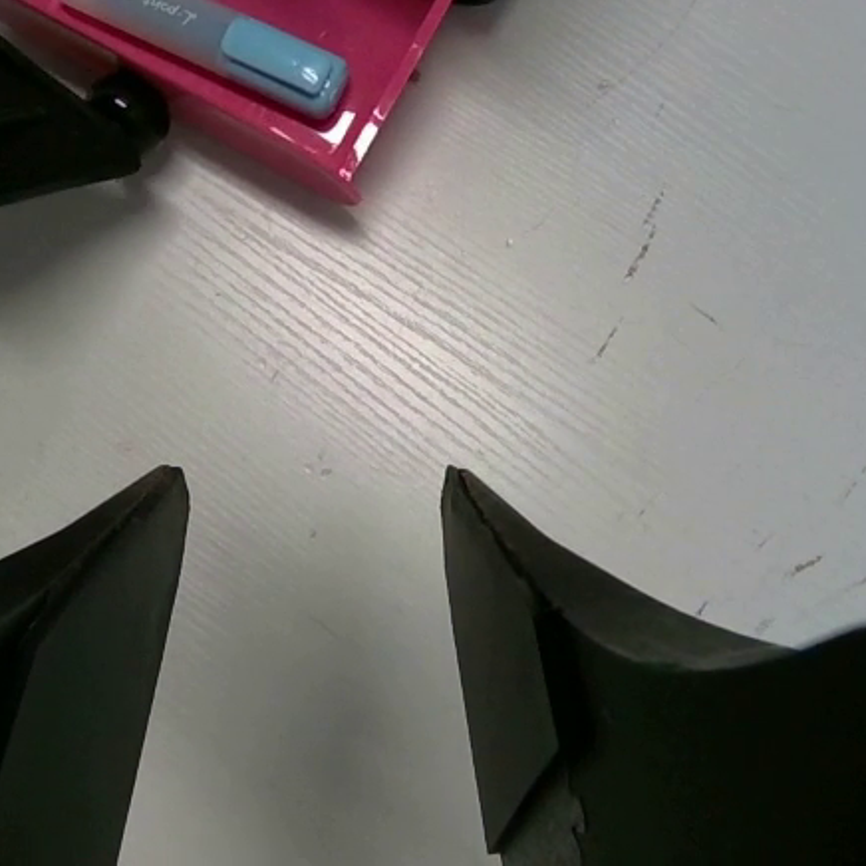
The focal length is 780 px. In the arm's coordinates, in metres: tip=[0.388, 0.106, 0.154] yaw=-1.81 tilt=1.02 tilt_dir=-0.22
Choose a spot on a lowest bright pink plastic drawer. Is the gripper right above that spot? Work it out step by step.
Lowest bright pink plastic drawer: at (370, 0)
Spot straight below the gripper: (342, 496)
Error right in the image ≈ 0.010 m
Error up in the image ≈ 0.187 m
Image right, in the arm's axes = (cos(yaw), sin(yaw)) = (cos(-1.81), sin(-1.81)) = (-0.237, -0.972)
Image up, in the arm's axes = (-sin(yaw), cos(yaw)) = (0.972, -0.237)
Move = error right × image right + error up × image up = 0.010 × (-0.237, -0.972) + 0.187 × (0.972, -0.237) = (0.179, -0.054) m
Target = tip + move = (0.388, 0.106) + (0.179, -0.054) = (0.567, 0.052) m
Distance to move = √(0.179² + (-0.054)²) = 0.187 m
Lined up (within 0.02 m)? 0.187 ≥ 0.02, so no
